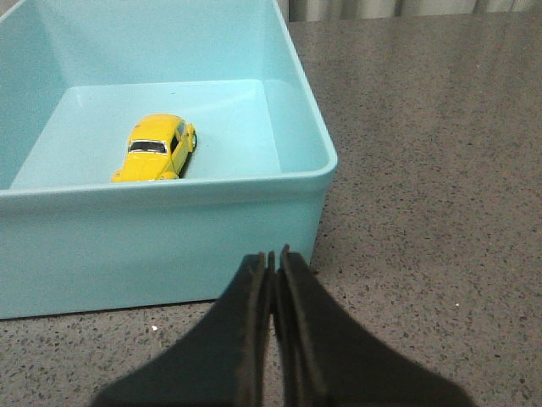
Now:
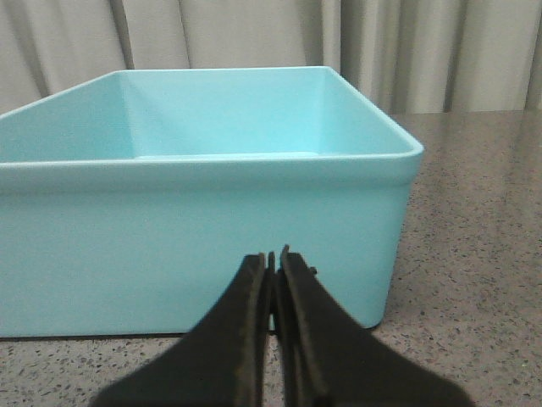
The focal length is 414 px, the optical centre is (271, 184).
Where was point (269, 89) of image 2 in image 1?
[207, 12]
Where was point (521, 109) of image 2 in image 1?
[469, 13]
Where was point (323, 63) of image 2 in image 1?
out of view
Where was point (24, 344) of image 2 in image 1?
out of view
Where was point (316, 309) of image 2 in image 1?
on the gripper
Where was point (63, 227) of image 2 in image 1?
[2, 245]
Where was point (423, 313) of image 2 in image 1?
[340, 271]
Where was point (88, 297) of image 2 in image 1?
[39, 291]
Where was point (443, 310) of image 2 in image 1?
[357, 267]
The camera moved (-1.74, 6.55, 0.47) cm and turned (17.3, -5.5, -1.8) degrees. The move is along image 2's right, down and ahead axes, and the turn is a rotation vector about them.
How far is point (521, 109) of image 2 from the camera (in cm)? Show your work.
Match in image 1: (469, 13)
Lens distortion: small
Without the rotation = (469, 13) rotated by (-17.3, 5.5, 1.8) degrees = (507, 148)
Shift in y = 148 - 109 = 39 px
Pixels from centre = 148 - 184 = -36 px
Depth = (focal length * move down - pixels from centre * move ahead) / shift = (414 * 6.55 - (-36) * 0.47) / 39 = (2711.7 - (-16.92)) / 39 = 2728.62 / 39 = 70.0 cm
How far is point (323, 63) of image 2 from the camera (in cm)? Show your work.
Match in image 1: out of view, so can't triangulate
Estimated depth: about 66.3 cm
